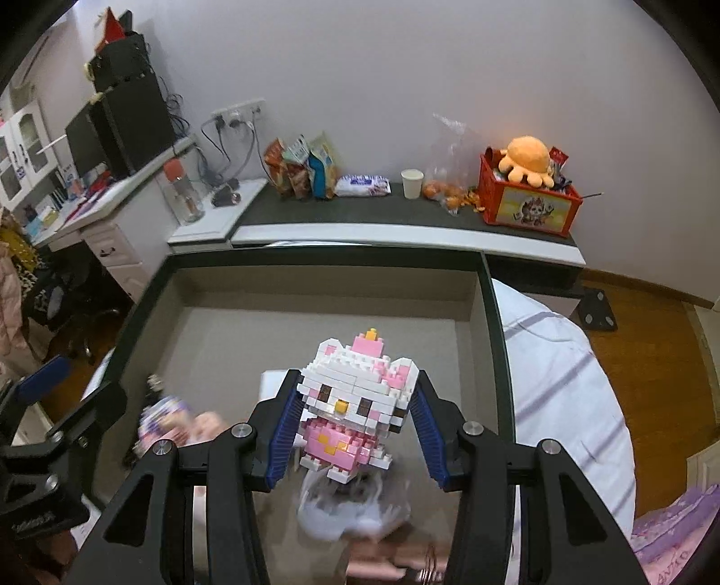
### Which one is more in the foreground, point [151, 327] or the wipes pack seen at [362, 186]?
point [151, 327]

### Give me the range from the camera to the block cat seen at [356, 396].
97 millimetres

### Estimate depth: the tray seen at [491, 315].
158 millimetres

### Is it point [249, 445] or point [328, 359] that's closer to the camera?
point [249, 445]

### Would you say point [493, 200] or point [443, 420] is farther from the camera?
point [493, 200]

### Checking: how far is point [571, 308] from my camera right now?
787 millimetres

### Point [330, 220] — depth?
850 millimetres

